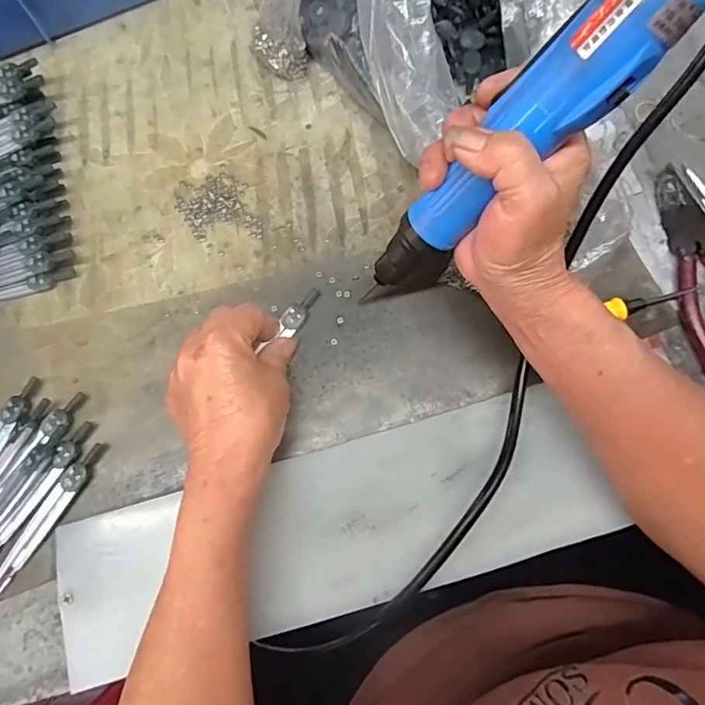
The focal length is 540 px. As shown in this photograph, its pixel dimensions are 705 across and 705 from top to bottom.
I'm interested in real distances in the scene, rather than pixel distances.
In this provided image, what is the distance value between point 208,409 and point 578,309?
0.203 meters

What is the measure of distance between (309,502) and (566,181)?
23.0cm

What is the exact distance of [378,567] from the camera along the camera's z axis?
33.7 cm

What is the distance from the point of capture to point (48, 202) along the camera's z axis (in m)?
0.380

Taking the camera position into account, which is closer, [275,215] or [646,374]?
[646,374]

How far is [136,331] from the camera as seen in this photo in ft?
1.246

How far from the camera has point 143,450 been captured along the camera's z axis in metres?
0.360

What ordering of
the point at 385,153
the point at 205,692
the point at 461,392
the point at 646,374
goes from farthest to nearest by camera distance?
the point at 385,153, the point at 461,392, the point at 646,374, the point at 205,692

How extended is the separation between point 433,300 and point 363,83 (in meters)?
0.168

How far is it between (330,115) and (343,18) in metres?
0.068

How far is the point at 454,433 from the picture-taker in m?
0.354

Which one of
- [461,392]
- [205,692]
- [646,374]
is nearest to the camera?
[205,692]

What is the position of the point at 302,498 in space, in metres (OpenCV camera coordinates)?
(-0.031, 0.089, 0.341)

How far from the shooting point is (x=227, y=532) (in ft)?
0.917

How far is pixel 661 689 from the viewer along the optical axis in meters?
0.240

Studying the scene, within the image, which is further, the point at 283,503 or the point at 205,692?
the point at 283,503

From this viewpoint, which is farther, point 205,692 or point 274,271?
point 274,271

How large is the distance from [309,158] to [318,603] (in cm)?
30.4

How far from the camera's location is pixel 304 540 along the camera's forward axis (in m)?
0.335

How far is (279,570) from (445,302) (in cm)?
20.3

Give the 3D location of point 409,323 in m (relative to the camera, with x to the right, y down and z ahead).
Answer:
(0.039, -0.021, 0.381)

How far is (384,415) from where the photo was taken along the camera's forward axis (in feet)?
1.197

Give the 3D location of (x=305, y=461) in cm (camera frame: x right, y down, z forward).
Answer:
(-3.0, 6.8, 34.7)
